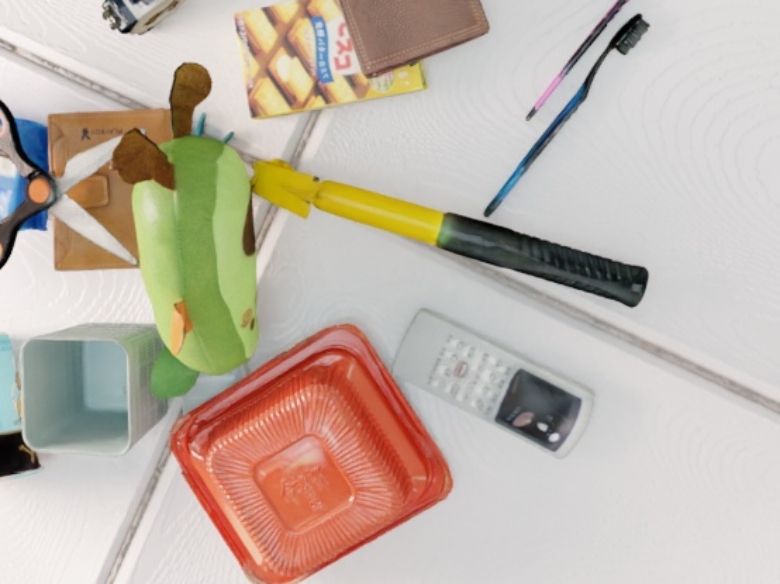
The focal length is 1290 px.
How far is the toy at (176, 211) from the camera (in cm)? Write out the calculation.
Edge pixels: (180, 65), (235, 370)
Actual size: about 22.9 cm
Apparent size = sqrt((235 - 180)^2 + (370 - 65)^2) = 310 px
Depth = focal length * actual size / apparent size = 1290 * 22.9 / 310 = 95.3 cm
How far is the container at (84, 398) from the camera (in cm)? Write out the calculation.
Edge pixels: (21, 403), (168, 403)
Actual size: about 11.7 cm
Apparent size = 168 - 21 = 147 px
Depth = focal length * actual size / apparent size = 1290 * 11.7 / 147 = 102.7 cm
